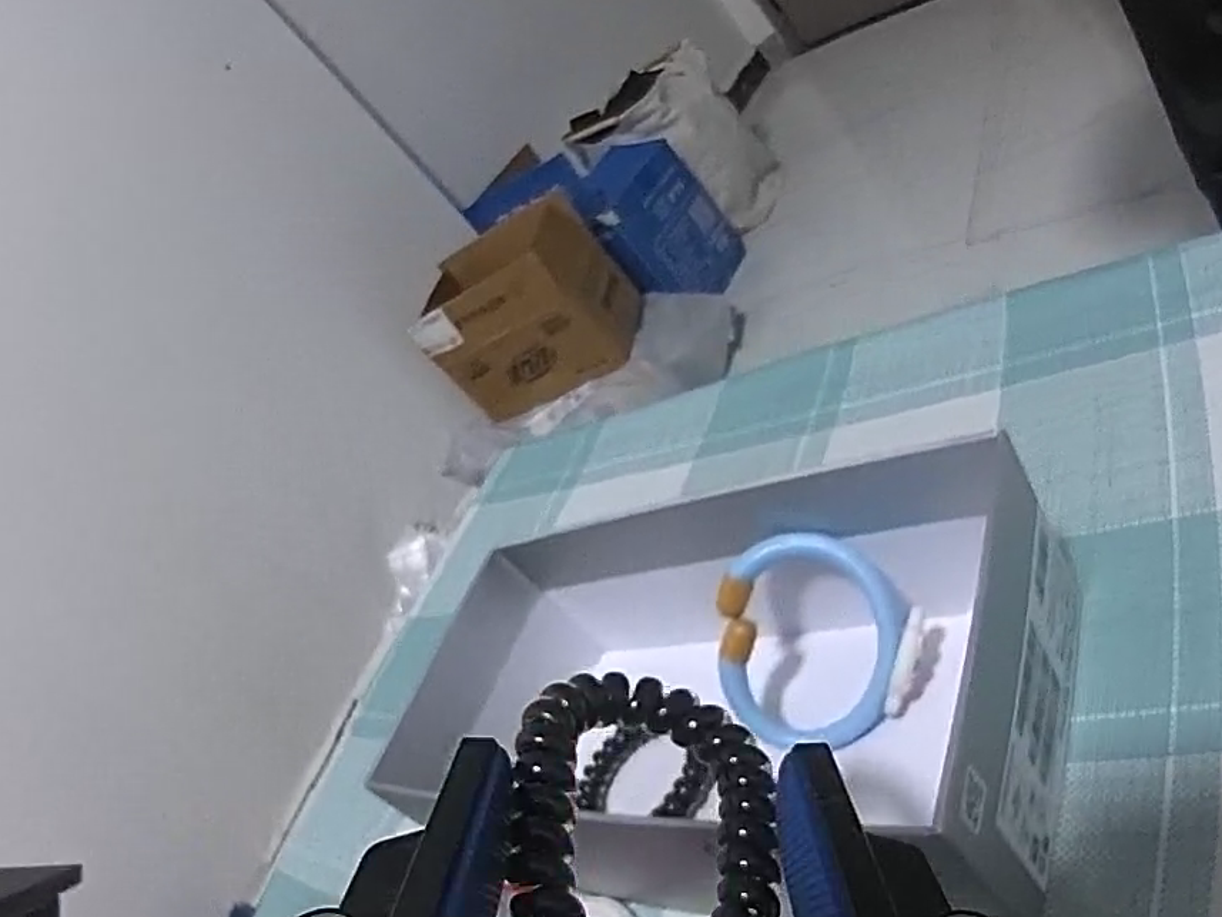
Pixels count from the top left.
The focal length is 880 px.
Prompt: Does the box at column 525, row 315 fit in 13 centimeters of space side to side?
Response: No.

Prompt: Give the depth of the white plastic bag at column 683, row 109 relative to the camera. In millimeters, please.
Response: 1450 millimeters.

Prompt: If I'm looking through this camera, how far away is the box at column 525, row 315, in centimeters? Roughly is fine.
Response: 118 centimeters.

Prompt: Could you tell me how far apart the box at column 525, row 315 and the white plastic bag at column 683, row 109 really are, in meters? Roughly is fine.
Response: 0.59 meters.

